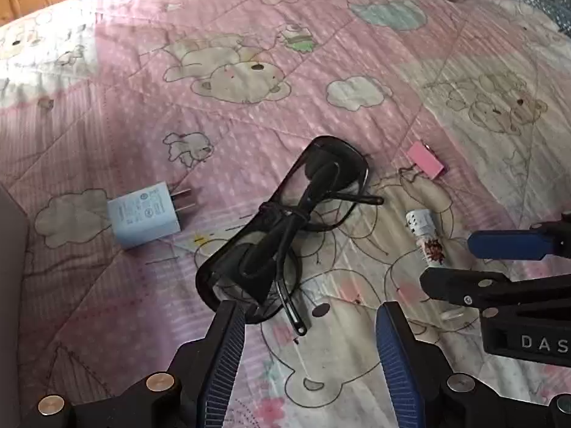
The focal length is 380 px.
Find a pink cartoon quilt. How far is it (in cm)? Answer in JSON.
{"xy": [251, 10], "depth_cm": 38.9}
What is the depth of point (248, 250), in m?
0.219
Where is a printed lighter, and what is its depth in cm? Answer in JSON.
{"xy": [431, 239], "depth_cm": 25.7}
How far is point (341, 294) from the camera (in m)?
0.232
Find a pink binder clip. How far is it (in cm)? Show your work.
Pixel: (425, 160)
Edges: (410, 146), (440, 175)
Span in the image = √((440 − 410)² + (175 − 146)²) = 42 px
True span ≈ 3.4 cm
Depth = focal length × true span / span in the image = 380 × 3.4 / 42 = 30.8 cm
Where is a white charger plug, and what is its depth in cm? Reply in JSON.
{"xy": [144, 214], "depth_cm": 22.0}
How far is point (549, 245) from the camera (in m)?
0.152
